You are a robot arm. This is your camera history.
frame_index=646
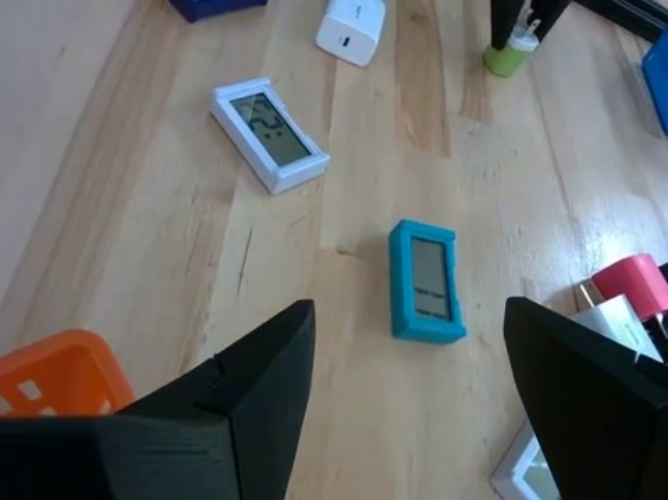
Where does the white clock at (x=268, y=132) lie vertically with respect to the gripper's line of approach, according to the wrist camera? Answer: up by 2.8 cm
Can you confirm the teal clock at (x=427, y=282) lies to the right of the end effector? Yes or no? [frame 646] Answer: yes
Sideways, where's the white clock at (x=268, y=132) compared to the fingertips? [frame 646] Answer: left by 6.9 cm
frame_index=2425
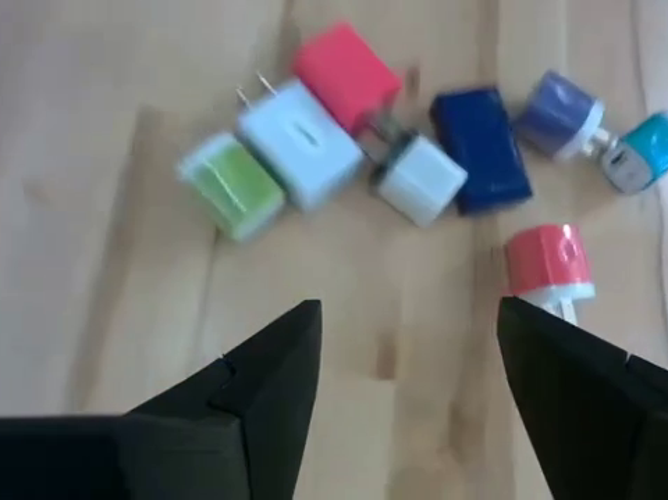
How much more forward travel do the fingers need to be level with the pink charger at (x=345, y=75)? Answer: 11.6 cm
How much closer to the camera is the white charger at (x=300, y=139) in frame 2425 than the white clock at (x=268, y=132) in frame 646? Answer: 4.5 cm
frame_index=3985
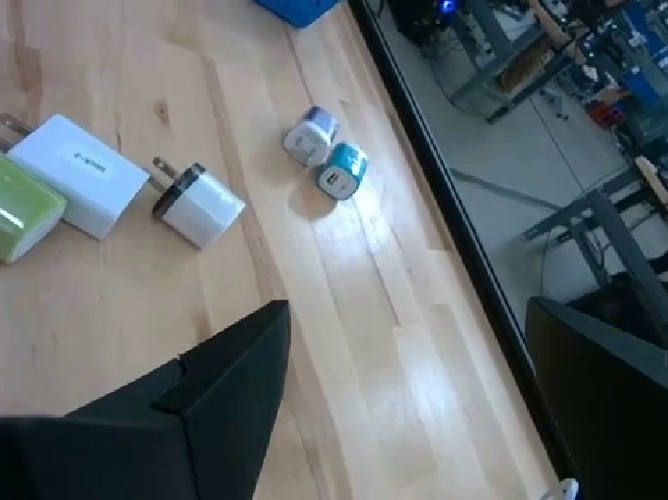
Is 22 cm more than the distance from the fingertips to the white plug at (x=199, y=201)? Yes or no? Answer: yes
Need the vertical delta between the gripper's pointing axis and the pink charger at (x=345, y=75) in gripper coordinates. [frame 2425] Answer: up by 5.6 cm
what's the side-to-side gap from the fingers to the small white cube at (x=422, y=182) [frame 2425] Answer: right by 0.8 cm
